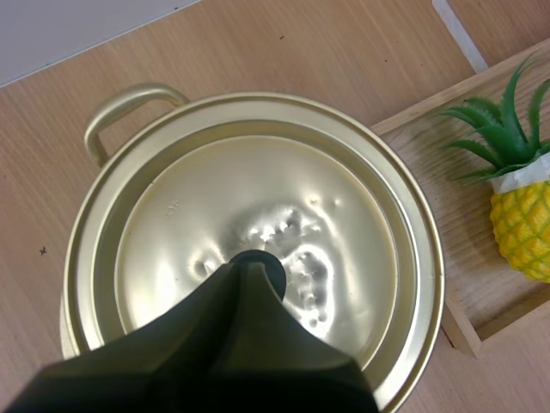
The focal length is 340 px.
camera-to-point at [465, 288] distance: 22.6 cm.
range to the point at [38, 145]: 22.9 cm.
distance between the point at [465, 288] and the point at [174, 251]: 19.3 cm.
the point at [174, 251] depth value: 14.6 cm.
the point at [471, 315] distance to camera: 22.4 cm.
